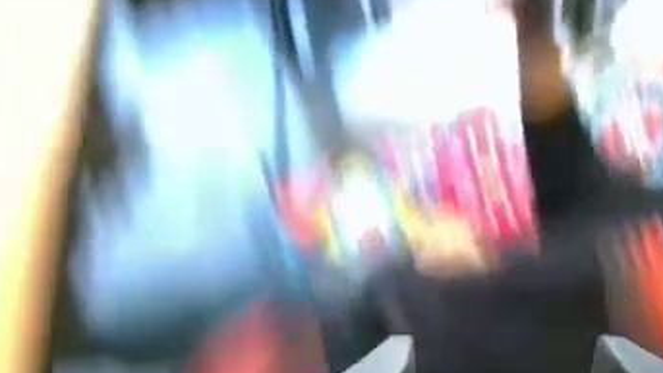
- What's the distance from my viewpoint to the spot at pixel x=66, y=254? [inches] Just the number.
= 20.8
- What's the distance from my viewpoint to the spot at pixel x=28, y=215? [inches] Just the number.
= 19.9
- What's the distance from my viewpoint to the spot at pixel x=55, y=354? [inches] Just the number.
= 19.2
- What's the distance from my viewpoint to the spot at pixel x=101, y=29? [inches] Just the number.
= 25.2
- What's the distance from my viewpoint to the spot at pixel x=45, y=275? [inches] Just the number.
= 19.8
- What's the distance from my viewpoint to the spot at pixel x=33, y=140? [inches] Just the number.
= 21.0
